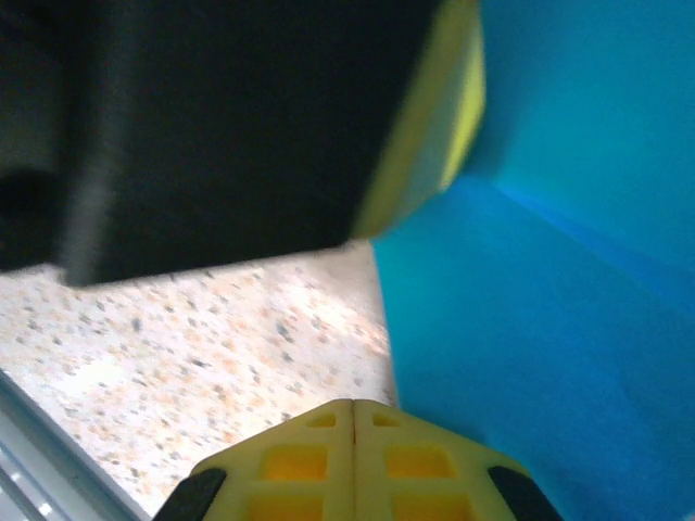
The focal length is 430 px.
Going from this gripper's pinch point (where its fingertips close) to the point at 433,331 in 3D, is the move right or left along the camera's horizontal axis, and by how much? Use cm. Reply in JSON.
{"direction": "right", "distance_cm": 1.7}

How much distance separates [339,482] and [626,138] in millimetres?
75

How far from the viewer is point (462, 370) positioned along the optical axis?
9.2 centimetres

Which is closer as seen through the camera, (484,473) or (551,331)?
(484,473)

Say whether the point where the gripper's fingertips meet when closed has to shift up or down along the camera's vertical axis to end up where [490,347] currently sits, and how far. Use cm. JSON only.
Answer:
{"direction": "up", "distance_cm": 1.7}

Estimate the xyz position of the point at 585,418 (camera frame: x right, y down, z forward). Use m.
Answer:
(0.046, 0.030, 0.082)

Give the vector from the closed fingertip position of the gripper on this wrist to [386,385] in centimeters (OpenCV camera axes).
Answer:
(0.7, -0.6, 0.8)

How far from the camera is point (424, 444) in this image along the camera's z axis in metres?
0.072

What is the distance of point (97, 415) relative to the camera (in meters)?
0.155

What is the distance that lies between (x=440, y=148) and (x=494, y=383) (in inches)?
2.09

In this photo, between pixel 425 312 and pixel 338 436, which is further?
pixel 425 312

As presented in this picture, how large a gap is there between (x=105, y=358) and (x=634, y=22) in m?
0.172

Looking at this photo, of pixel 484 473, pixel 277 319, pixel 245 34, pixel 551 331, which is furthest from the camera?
pixel 277 319

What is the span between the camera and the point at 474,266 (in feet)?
0.291

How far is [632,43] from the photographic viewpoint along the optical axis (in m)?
0.072

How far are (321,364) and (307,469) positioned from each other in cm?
3.6

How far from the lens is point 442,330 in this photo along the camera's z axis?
0.305ft

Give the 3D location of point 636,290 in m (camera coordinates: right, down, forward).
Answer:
(0.052, 0.005, 0.076)

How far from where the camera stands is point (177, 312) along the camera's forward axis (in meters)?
0.130

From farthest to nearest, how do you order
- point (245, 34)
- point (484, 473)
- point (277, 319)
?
point (277, 319) > point (484, 473) > point (245, 34)

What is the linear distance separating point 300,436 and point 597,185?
7.0 centimetres

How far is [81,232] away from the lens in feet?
0.149

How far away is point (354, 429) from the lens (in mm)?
77

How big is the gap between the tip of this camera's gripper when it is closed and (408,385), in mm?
15

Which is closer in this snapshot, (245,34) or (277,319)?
(245,34)

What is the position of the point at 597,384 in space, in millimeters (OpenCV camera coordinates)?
(47, 23, 80)
